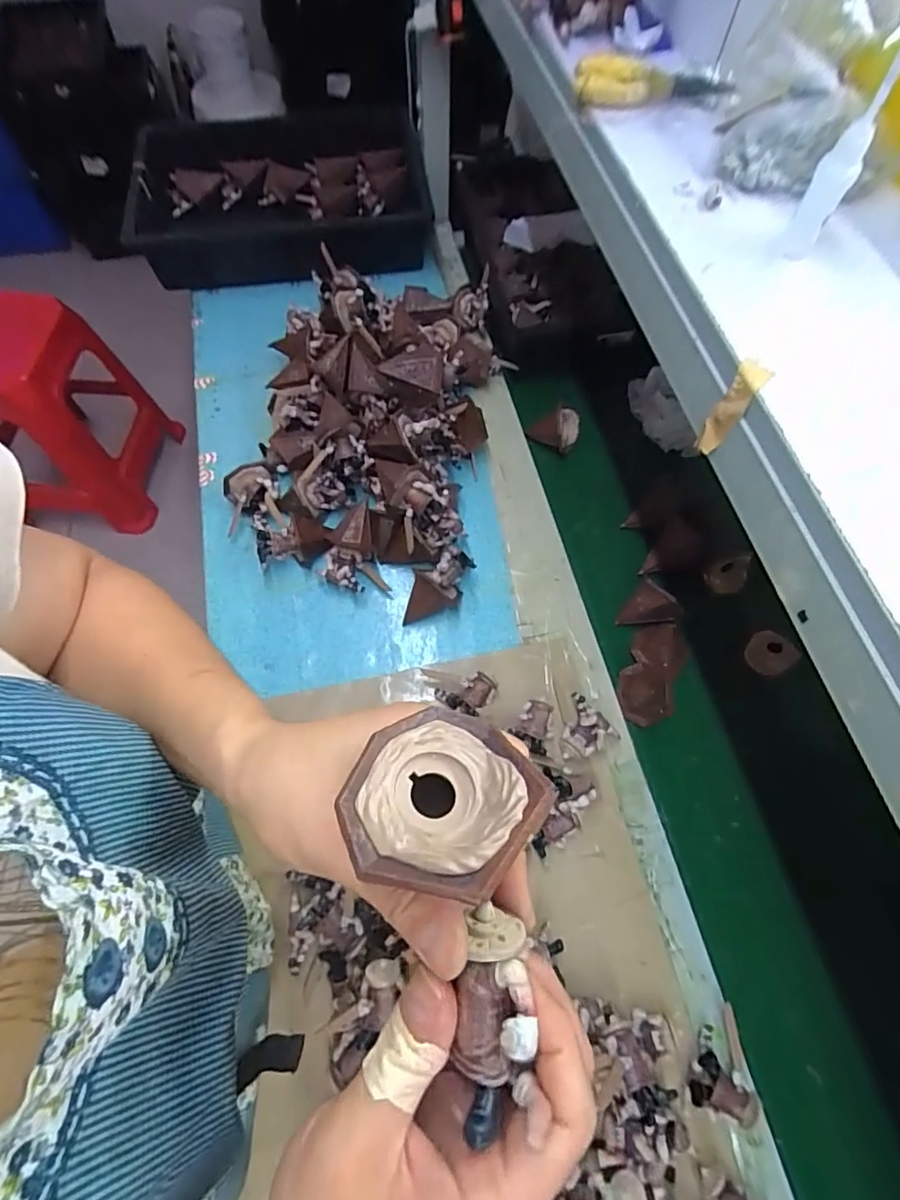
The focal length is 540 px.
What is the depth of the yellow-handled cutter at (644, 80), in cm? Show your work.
Opposite edges: (573, 79), (733, 87)
Actual size across the view ≈ 12.5 cm
Size in pixels = √((733 - 573)² + (87 - 79)²) = 160 px
Depth = focal length · actual size / size in pixels = 540 · 12.5 / 160 = 42.2 cm
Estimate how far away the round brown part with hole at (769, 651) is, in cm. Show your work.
Opposite edges: (752, 634), (788, 671)
Actual size across the view ≈ 5.8 cm
Size in pixels = √((788 - 752)² + (671 - 634)²) = 52 px
Depth = focal length · actual size / size in pixels = 540 · 5.8 / 52 = 60.2 cm
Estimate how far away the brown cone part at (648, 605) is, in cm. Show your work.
Opposite edges: (616, 617), (681, 616)
Actual size across the view ≈ 7.5 cm
Size in pixels = √((681 - 616)² + (617 - 616)²) = 65 px
Depth = focal length · actual size / size in pixels = 540 · 7.5 / 65 = 62.3 cm
